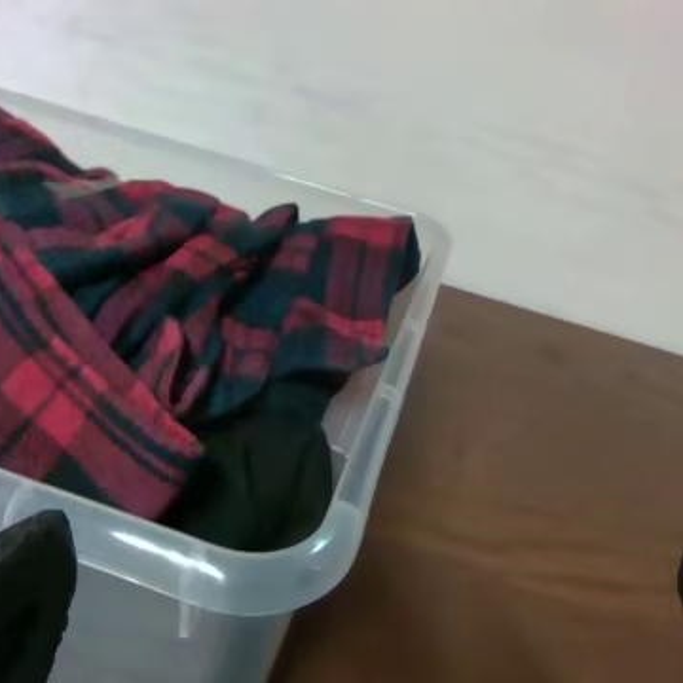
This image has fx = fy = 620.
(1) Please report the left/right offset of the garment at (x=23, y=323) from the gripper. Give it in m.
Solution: Left by 0.117 metres
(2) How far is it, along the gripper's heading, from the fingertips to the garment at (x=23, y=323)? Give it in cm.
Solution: 11.3 centimetres
